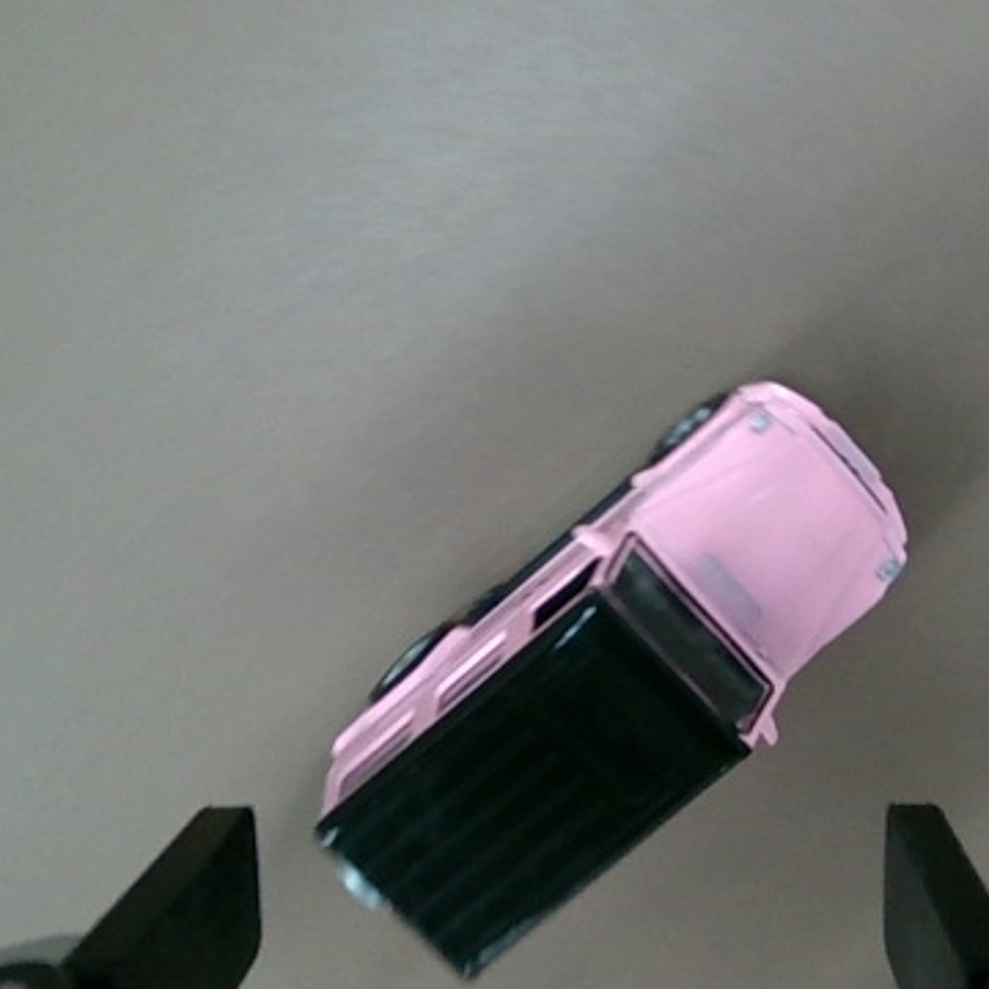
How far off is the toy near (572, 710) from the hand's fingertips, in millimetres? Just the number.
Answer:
26
